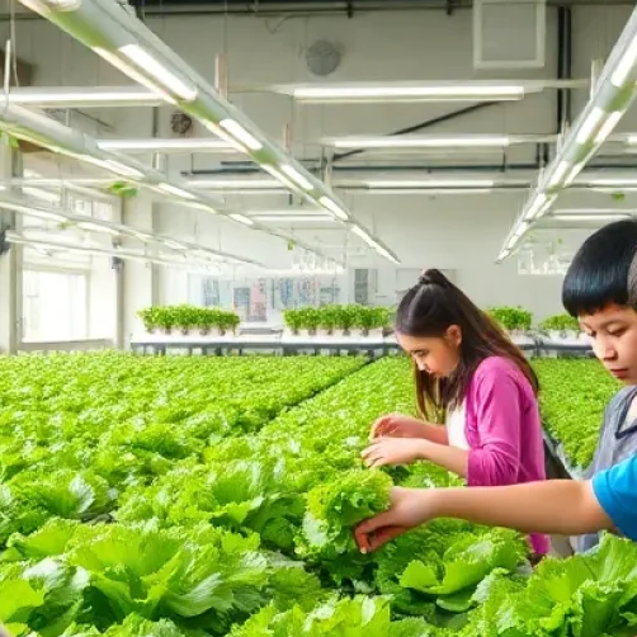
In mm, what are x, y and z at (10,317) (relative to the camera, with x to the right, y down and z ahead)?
(-7030, 9, 22852)

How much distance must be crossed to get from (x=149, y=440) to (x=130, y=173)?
6.61 metres

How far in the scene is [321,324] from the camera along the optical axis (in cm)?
1839

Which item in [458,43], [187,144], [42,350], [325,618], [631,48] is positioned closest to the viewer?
[325,618]

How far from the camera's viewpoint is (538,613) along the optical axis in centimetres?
177

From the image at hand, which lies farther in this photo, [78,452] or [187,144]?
[187,144]

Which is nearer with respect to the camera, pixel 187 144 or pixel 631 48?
pixel 631 48

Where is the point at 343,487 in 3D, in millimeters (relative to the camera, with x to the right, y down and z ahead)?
(64, 438, 2550)

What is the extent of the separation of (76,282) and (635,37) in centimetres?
2548

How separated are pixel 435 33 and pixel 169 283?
13378 millimetres

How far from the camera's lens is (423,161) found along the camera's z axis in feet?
75.5

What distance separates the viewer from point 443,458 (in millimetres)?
3302

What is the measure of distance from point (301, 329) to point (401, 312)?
1462 centimetres

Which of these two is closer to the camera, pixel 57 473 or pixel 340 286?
pixel 57 473

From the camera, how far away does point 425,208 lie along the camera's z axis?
2586cm

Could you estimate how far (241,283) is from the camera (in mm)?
27924

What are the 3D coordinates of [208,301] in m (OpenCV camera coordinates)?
(-3.06, -0.44, 27.96)

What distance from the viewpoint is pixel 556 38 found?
17902 millimetres

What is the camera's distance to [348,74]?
18.4 m

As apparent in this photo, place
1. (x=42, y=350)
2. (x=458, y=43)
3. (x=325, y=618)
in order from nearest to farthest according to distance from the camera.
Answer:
(x=325, y=618) < (x=458, y=43) < (x=42, y=350)

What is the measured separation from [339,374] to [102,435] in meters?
7.42

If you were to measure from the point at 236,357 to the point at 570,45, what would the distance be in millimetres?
7783

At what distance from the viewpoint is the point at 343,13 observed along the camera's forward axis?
18.4m
